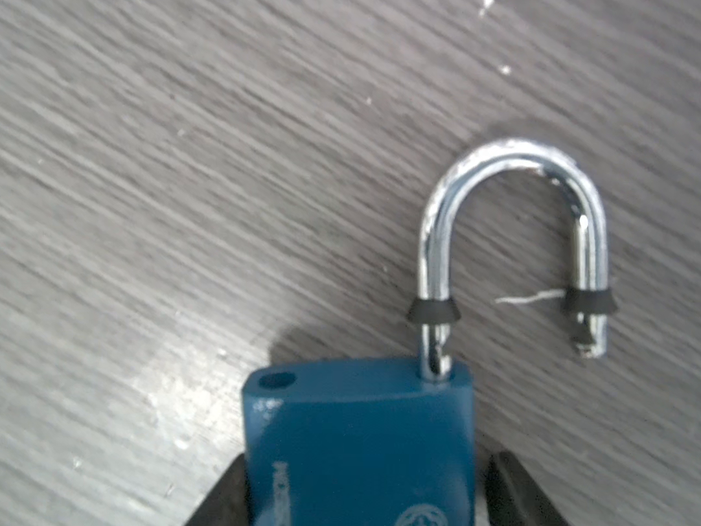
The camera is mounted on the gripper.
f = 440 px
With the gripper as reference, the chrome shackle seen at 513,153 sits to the right.
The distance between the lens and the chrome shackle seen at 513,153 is 8.4 cm.
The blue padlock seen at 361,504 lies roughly 1.5 cm from the fingertips.
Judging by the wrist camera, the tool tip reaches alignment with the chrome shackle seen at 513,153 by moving up.
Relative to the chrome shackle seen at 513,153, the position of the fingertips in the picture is lower.
